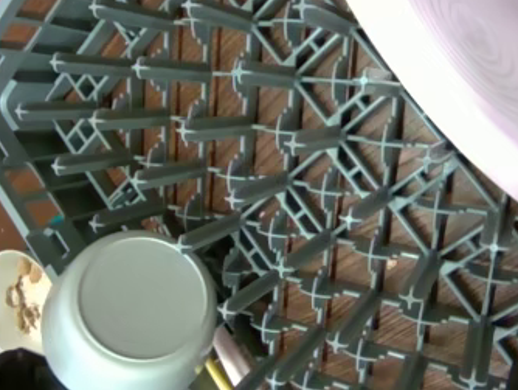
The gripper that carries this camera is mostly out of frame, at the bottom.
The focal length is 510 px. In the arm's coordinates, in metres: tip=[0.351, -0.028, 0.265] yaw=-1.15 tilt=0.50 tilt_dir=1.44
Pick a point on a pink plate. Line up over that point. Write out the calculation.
Pink plate: pixel (480, 10)
Going straight down, the gripper lands at: (441, 185)
Error right in the picture ≈ 0.019 m
Error up in the picture ≈ 0.100 m
Picture right, in the arm's axes = (cos(yaw), sin(yaw)) = (cos(-1.15), sin(-1.15)) = (0.408, -0.913)
Picture up, in the arm's axes = (-sin(yaw), cos(yaw)) = (0.913, 0.408)
Move = error right × picture right + error up × picture up = 0.019 × (0.408, -0.913) + 0.100 × (0.913, 0.408) = (0.099, 0.023) m
New position = tip + move = (0.351, -0.028) + (0.099, 0.023) = (0.450, -0.005) m
Length of the move = √(0.099² + 0.023²) = 0.102 m
Lined up before moving (within 0.02 m)? 0.102 ≥ 0.02, so no
